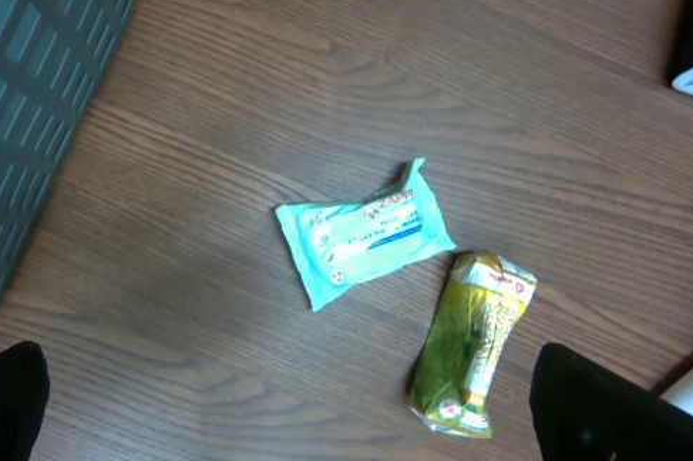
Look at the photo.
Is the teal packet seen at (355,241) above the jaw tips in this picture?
yes

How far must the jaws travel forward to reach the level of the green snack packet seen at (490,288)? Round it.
0.21 meters

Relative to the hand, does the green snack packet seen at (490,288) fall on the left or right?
right

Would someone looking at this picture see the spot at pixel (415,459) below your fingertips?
yes

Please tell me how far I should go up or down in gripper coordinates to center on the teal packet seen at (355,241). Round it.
down by 0.11 meters

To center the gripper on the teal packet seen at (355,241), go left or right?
right

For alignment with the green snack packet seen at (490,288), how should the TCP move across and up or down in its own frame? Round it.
right by 0.15 meters, down by 0.13 meters

